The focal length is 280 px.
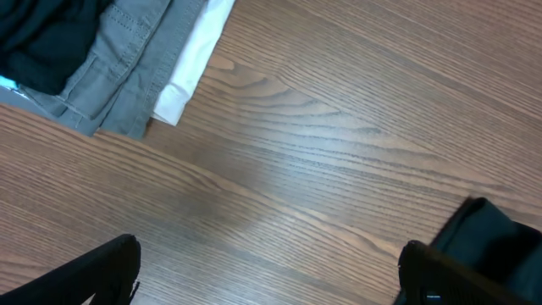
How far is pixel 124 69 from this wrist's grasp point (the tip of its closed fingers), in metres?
0.223

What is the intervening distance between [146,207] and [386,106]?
300 millimetres

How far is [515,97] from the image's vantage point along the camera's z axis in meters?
0.343

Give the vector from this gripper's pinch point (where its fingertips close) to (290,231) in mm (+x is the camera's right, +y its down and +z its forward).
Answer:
(22, 58, 224)

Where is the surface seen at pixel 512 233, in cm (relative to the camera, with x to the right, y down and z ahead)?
(29.9, 10.0, 33.9)

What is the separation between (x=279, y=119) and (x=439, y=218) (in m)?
0.232

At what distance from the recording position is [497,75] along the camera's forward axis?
0.340 m

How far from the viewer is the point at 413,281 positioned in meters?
0.087

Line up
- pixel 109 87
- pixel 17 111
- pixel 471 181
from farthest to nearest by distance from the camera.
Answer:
1. pixel 471 181
2. pixel 17 111
3. pixel 109 87

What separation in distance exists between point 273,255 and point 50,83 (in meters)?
0.267

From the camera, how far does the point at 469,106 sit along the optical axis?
0.337m

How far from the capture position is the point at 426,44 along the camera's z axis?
0.330 m

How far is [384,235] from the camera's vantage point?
331mm

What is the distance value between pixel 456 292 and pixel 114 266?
94 millimetres

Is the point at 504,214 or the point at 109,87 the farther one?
the point at 504,214

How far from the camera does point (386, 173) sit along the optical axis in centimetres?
32.9

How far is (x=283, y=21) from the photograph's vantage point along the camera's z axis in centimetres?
31.3

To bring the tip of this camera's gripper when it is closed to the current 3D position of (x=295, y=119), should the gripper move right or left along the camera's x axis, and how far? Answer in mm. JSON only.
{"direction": "right", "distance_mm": 27}

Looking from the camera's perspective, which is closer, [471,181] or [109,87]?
[109,87]

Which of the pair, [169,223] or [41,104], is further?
[169,223]

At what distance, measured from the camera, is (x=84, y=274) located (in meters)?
0.068

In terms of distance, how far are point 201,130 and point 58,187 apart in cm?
16.6

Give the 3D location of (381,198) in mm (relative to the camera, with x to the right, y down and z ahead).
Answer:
(131, 55, 329)

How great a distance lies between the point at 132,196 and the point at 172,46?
166 mm

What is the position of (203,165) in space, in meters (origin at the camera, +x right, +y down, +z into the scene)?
(-0.076, 0.014, 0.308)

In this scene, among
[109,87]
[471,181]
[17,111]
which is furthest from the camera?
[471,181]

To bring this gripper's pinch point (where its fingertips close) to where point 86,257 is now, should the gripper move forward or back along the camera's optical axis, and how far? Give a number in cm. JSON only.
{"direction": "back", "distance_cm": 2.3}
